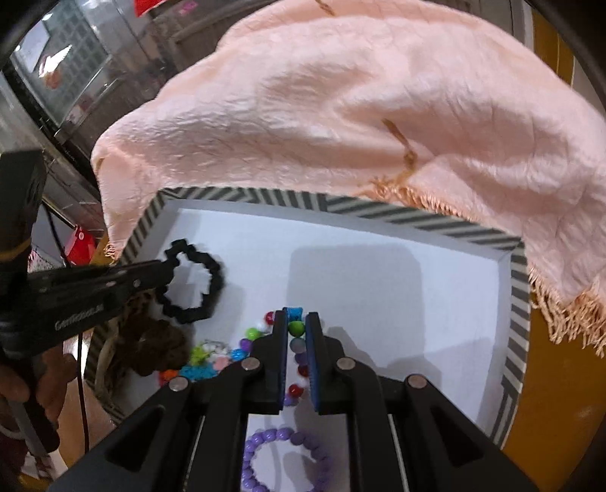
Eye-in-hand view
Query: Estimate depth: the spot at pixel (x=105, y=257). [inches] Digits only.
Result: 10.7
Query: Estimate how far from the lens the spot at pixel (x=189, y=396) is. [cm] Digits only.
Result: 6.1
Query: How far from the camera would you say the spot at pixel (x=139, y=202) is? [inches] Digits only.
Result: 9.5
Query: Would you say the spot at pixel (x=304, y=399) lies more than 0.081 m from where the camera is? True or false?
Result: True.
